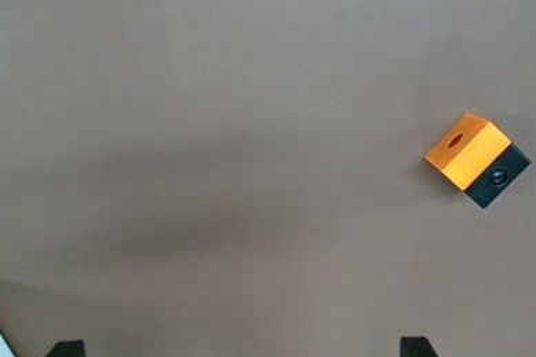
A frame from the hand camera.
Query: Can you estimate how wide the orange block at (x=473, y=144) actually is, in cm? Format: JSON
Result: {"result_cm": 7.0}
